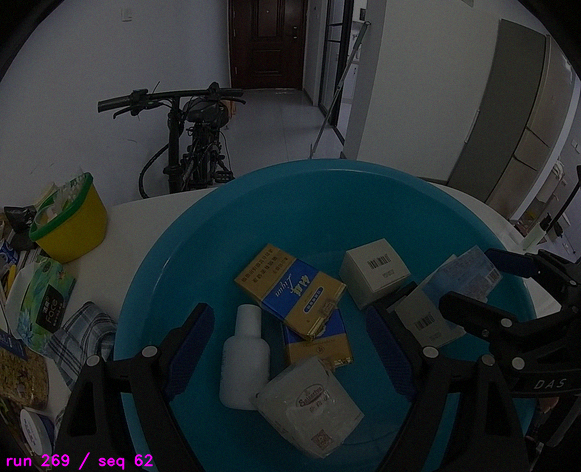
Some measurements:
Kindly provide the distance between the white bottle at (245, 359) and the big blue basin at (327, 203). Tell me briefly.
distance from the white bottle at (245, 359) to the big blue basin at (327, 203) is roughly 16.8cm
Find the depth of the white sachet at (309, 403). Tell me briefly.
The z-distance from the camera to the white sachet at (309, 403) is 12.5cm.
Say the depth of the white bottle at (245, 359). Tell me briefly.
Looking through the camera, the white bottle at (245, 359) is about 14.7cm away.
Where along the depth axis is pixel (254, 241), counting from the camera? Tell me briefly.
The distance between the lens and pixel (254, 241) is 20.8cm.
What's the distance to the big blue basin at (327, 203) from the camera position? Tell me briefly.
The camera sees the big blue basin at (327, 203) at a depth of 22.9cm.
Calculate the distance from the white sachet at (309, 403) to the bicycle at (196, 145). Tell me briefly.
The distance separating the white sachet at (309, 403) and the bicycle at (196, 145) is roughly 114.3cm.
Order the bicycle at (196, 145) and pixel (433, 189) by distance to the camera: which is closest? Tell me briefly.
From the camera's viewpoint, the closer of the bicycle at (196, 145) and pixel (433, 189) is pixel (433, 189).
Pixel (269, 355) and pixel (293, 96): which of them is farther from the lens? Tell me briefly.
Checking pixel (269, 355) against pixel (293, 96), the farther from the camera turns out to be pixel (293, 96).
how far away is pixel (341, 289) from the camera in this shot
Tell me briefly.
Relative to the camera, pixel (341, 289) sits at a depth of 18.2cm.
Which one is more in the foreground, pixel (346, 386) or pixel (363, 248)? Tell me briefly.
Pixel (346, 386) and pixel (363, 248) differ in depth, and the closer of them is pixel (346, 386).
